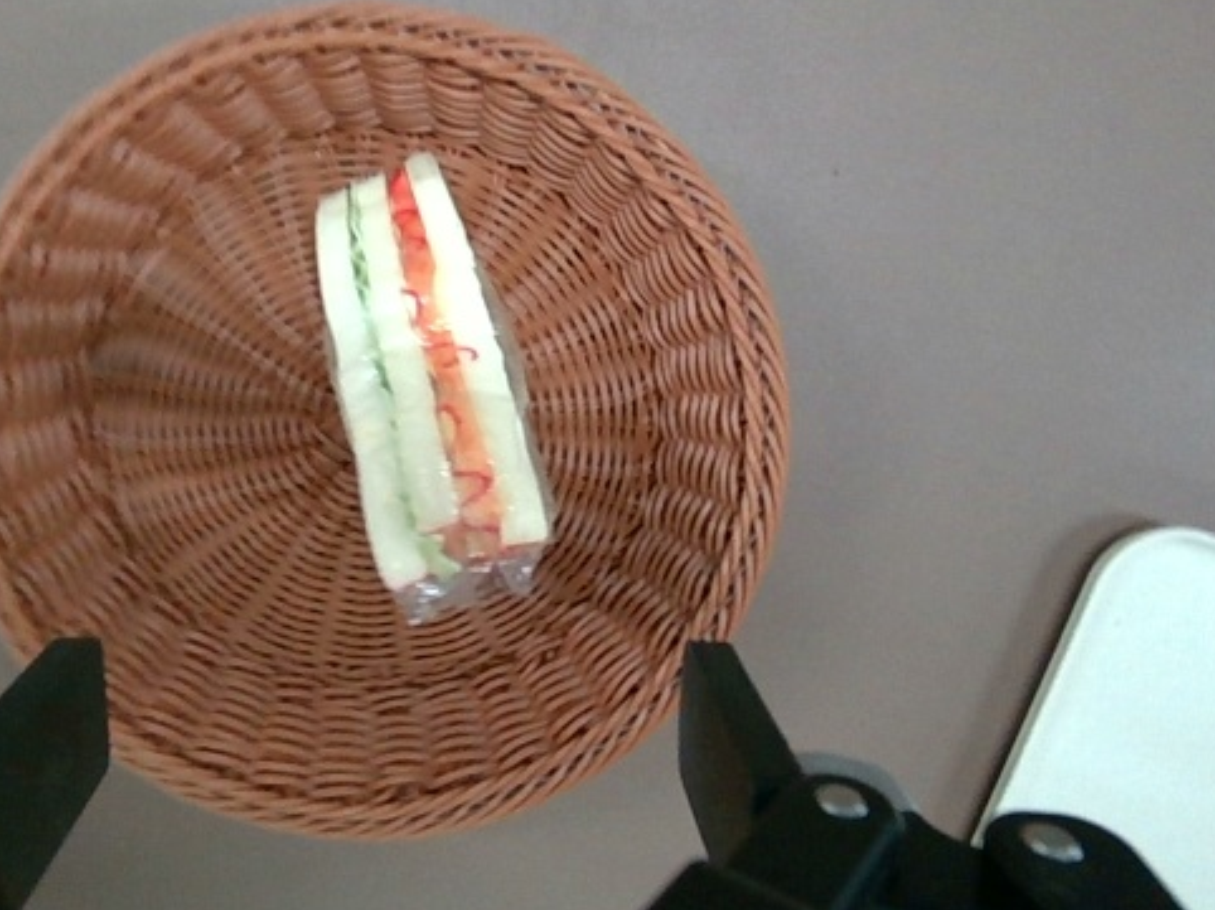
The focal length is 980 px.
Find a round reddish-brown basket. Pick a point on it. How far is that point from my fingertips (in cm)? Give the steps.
Where the fingertips would meet: at (400, 656), depth ~ 16.3 cm
Round reddish-brown basket: at (149, 470), depth ~ 37.7 cm
Ahead = object depth - fingertip depth = 37.7 - 16.3 = 21.4 cm
Right of the fingertips ~ -11.3 cm
Down from the fingertips ~ -0.3 cm
Straight-line distance = sqrt(ahead**2 + right**2 + down**2) = sqrt(21.4**2 + (-11.3)**2 + (-0.3)**2) = 24.2 cm
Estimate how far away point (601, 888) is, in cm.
41.6
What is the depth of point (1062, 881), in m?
0.09
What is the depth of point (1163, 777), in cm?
41.1
